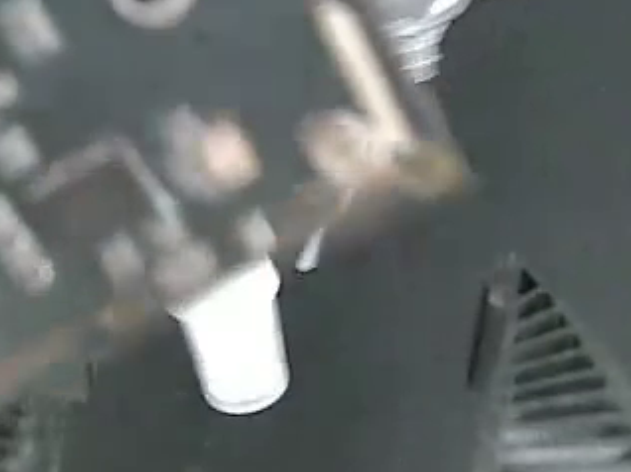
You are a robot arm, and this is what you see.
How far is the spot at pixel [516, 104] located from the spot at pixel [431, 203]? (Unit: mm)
About 48 millimeters, straight-line.
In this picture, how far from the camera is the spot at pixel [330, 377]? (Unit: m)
The spot at pixel [330, 377] sits about 0.324 meters away.
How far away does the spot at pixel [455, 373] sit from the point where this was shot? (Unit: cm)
It's 35.3 centimeters away.
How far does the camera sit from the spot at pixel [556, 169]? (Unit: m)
It's roughly 0.352 meters from the lens.
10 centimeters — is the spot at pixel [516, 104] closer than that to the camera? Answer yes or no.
no
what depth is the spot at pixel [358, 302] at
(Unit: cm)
Around 32.2 centimeters.
